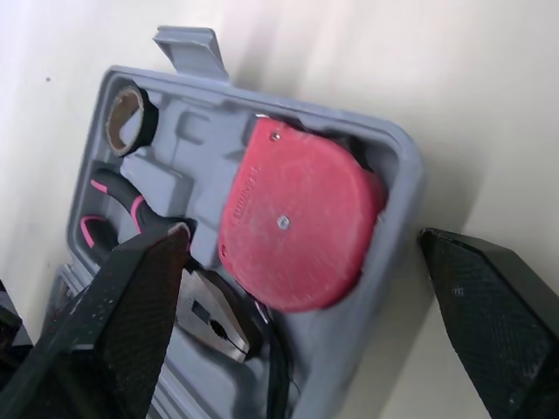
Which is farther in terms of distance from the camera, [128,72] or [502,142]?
[128,72]

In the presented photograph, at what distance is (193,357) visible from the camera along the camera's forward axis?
140 millimetres

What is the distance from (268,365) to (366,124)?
8.9cm

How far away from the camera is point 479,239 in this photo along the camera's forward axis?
82 mm

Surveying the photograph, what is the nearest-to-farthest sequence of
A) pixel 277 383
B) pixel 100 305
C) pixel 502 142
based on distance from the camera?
pixel 100 305
pixel 502 142
pixel 277 383

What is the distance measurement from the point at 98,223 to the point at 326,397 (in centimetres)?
17.5

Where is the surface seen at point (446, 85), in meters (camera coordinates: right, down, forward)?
(0.048, -0.036, 0.097)

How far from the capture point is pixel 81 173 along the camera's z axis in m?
0.216

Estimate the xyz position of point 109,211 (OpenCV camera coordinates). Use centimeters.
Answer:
(-10.4, 0.0, 20.9)

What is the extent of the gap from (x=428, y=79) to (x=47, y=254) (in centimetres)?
32.5

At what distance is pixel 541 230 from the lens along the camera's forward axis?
82 millimetres

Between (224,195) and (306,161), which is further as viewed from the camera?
(224,195)

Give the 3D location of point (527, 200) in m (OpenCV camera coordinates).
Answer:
(0.062, -0.003, 0.084)

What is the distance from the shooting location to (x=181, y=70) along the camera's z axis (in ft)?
0.485

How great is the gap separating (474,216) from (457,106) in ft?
0.102

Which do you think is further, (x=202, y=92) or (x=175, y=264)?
(x=202, y=92)

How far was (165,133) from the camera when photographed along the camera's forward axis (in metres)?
0.172

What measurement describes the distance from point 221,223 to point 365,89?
69 millimetres

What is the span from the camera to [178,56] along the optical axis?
0.138m

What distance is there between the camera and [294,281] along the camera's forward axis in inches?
4.18

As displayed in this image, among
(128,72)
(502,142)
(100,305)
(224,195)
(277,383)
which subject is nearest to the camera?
(100,305)

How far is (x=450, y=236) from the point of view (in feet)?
0.276

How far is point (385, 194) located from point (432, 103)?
0.100ft
